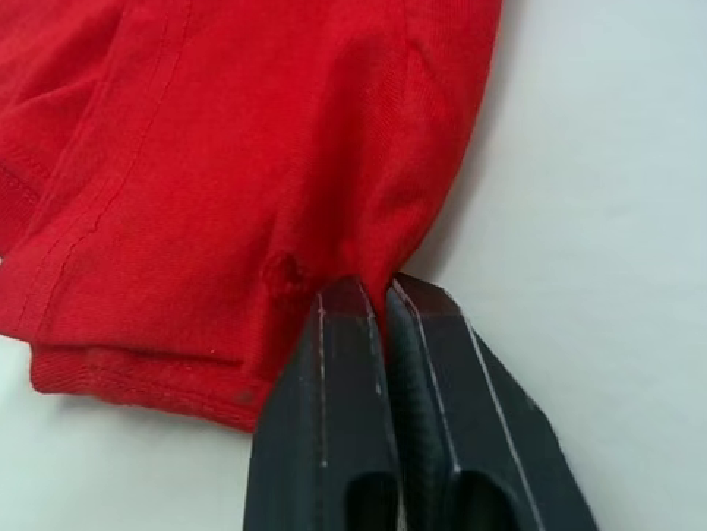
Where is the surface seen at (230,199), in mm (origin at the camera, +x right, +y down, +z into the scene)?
(-23, -13, 109)

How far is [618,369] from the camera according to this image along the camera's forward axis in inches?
3.38

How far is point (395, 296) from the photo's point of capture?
0.084 m

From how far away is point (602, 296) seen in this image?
0.296 ft

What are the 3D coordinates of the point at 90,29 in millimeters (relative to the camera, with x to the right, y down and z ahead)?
(-76, -68, 158)

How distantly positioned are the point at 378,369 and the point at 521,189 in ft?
0.153

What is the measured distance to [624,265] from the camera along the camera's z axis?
0.091 m

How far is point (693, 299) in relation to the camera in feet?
0.283

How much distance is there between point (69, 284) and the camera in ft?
0.365

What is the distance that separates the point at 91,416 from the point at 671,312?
0.110 m

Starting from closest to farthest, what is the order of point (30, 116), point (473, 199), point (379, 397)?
point (379, 397), point (473, 199), point (30, 116)

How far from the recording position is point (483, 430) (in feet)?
0.208

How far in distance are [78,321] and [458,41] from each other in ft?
0.290

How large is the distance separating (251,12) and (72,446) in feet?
0.346

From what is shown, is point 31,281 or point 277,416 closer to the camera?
point 277,416

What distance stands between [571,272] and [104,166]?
0.336 feet

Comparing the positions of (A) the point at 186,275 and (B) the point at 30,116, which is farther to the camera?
(B) the point at 30,116

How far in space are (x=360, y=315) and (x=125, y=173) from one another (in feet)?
0.250

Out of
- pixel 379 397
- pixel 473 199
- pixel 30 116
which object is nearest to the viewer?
pixel 379 397

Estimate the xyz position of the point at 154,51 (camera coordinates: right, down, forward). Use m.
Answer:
(-0.050, -0.054, 0.140)

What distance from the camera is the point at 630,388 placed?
3.33 inches

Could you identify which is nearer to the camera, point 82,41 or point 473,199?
point 473,199

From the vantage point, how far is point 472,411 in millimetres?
65
